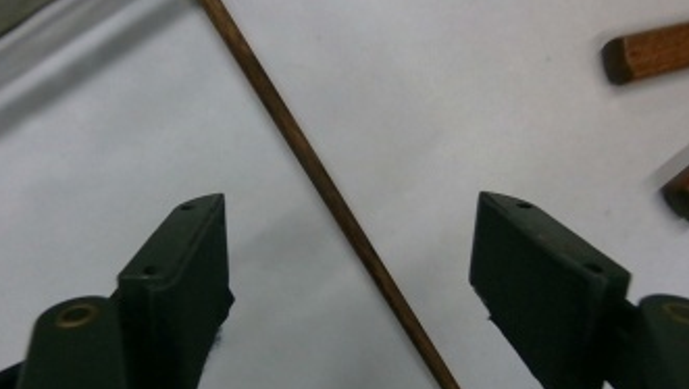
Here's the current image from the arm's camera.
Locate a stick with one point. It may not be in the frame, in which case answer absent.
column 334, row 202
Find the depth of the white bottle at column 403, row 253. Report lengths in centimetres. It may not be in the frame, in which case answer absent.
absent
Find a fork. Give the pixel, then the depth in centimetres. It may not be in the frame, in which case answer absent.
absent
